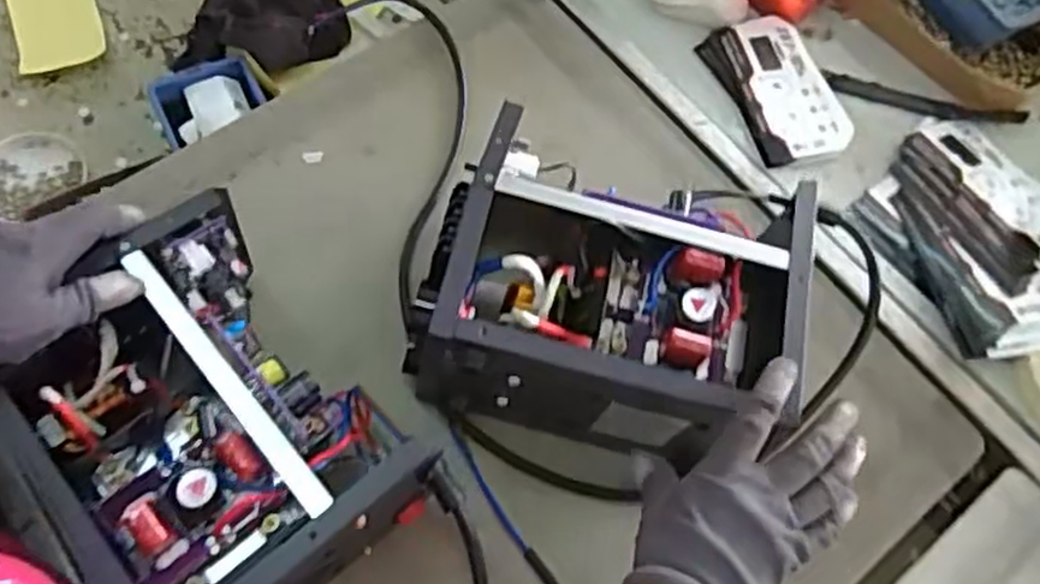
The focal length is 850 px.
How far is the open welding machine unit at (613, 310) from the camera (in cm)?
60.2
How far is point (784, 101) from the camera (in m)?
0.792
